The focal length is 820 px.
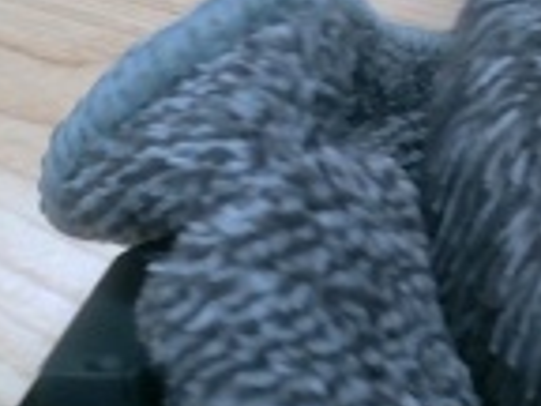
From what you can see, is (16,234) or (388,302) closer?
(388,302)

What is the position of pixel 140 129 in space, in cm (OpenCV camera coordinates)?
(-1.3, -0.7, 8.3)

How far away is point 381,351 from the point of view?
2.61 inches

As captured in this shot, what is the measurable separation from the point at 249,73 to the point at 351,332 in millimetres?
31

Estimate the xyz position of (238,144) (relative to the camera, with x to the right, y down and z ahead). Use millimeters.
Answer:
(-3, -6, 80)

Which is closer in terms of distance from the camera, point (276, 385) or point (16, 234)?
point (276, 385)

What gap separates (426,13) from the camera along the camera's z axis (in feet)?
0.54

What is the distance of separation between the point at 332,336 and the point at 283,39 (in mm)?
35

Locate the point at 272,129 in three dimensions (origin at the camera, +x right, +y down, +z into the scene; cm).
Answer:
(0.0, -0.7, 8.1)

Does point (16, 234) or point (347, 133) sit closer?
point (347, 133)

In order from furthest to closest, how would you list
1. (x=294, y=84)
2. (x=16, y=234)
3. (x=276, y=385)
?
(x=16, y=234)
(x=294, y=84)
(x=276, y=385)

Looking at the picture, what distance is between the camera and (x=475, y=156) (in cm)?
7.5

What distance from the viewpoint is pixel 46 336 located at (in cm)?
13.1

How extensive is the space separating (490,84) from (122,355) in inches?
1.66

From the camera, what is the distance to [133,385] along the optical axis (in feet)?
0.23

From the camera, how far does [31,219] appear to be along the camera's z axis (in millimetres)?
146

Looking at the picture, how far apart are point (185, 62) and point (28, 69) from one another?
0.09 meters

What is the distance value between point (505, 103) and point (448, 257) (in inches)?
0.60

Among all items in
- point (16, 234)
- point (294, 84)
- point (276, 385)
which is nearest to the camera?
point (276, 385)

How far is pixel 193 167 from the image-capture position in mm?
80

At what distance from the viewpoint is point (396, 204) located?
7.6 cm

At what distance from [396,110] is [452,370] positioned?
37mm

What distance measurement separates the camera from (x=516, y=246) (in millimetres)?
69
